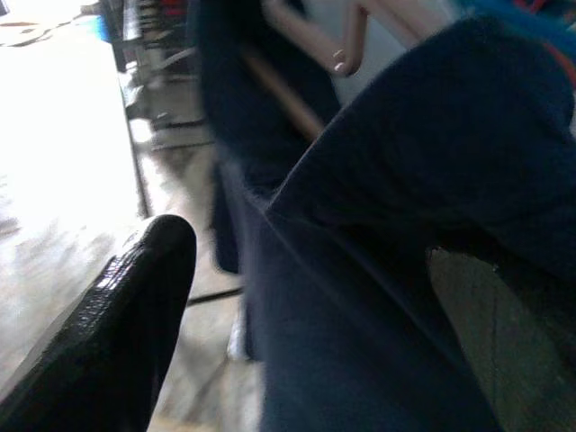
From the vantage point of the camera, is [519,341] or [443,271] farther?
[443,271]

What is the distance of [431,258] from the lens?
3.40 inches

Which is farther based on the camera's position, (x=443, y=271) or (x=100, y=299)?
(x=443, y=271)

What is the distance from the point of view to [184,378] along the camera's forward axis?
716 millimetres

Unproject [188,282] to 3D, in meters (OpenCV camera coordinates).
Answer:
(-0.027, 0.017, 0.095)

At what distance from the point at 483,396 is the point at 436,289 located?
24mm

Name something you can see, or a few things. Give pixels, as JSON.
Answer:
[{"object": "dark garment", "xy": [406, 226]}]

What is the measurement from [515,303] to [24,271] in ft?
3.311

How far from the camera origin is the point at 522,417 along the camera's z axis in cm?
6.6

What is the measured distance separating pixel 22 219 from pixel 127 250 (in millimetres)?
1081

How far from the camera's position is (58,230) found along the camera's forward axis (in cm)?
92.5

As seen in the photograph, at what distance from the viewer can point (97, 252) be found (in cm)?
89.6

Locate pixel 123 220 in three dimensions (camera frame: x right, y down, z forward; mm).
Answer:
(-446, 12, 974)

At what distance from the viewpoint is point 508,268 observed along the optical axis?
6.9 centimetres

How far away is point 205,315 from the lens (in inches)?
32.30

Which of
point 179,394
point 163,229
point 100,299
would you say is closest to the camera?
point 100,299

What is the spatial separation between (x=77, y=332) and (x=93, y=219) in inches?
40.58

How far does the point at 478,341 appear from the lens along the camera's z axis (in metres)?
0.077
